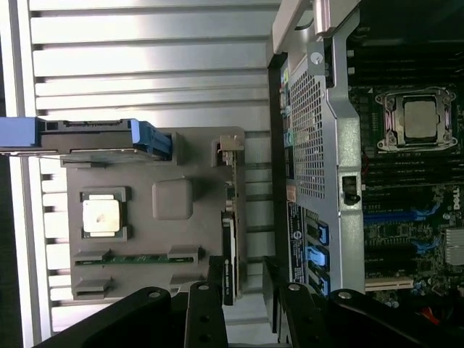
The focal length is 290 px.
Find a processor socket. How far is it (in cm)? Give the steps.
Location: (417, 115)
Edge pixels: (384, 121), (450, 118)
Apparent span = sqrt((450 - 384)^2 + (121 - 118)^2) = 66 px
Physical span: about 8.4 cm
Depth = focal length * physical span / apparent span = 290 * 8.4 / 66 = 36.9 cm
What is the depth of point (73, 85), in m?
0.353
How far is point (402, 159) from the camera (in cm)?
34.6
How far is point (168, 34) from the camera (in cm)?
35.3
